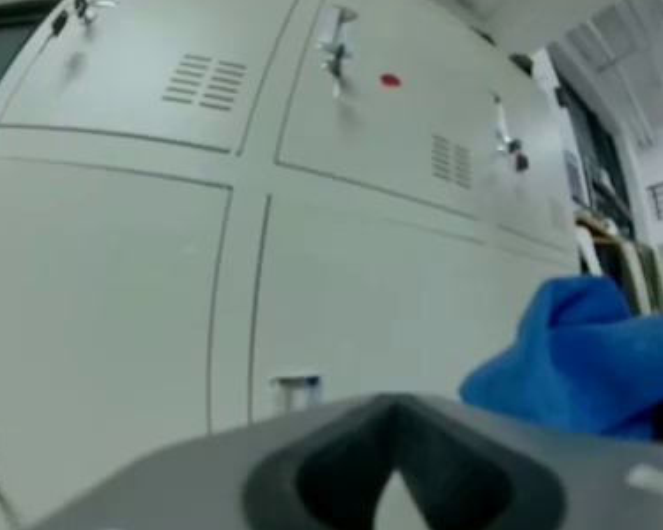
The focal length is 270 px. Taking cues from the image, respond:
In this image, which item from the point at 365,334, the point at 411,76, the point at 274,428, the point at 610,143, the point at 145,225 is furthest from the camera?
the point at 610,143

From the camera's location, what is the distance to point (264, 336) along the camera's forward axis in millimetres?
214

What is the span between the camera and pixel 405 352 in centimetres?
25.1

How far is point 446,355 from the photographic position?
266 mm

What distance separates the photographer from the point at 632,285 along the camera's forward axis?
737 mm

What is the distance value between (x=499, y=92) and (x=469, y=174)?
0.846ft

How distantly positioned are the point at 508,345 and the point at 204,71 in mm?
480

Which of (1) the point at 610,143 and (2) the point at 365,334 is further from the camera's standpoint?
(1) the point at 610,143

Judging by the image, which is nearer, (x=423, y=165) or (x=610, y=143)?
(x=423, y=165)

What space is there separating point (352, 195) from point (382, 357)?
0.160 meters

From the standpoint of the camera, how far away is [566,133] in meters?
1.533

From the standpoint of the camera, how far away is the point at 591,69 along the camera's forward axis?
2515 mm

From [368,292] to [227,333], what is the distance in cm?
12.6

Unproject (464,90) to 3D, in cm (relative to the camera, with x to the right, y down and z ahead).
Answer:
(20.2, -28.7, 34.9)

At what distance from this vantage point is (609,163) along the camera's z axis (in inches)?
112.14

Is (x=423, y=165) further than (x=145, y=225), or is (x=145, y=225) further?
(x=423, y=165)

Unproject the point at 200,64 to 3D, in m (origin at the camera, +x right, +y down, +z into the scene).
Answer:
(-0.138, -0.194, 0.224)

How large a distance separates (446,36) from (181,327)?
23.01 inches

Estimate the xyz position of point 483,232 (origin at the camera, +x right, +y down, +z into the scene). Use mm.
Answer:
(198, -44, 311)

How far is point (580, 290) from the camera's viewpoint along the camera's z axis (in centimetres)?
11.7

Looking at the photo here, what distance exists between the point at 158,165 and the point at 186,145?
0.029 meters

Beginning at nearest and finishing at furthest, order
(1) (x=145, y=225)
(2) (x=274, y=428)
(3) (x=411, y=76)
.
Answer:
(2) (x=274, y=428) < (1) (x=145, y=225) < (3) (x=411, y=76)

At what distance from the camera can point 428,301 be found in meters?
0.268
